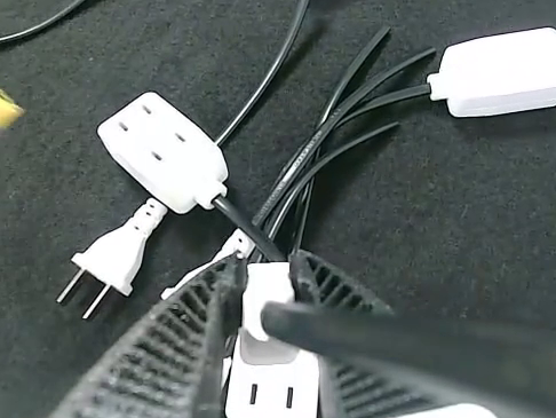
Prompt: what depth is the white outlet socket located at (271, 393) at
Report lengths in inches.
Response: 6.6 in

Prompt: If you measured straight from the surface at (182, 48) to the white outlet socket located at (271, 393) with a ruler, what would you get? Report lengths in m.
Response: 0.164 m

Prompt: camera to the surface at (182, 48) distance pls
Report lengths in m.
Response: 0.250 m

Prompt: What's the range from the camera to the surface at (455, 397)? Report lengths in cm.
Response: 8.3 cm

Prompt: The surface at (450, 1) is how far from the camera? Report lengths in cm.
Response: 24.8 cm

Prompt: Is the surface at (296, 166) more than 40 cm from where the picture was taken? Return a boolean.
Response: False

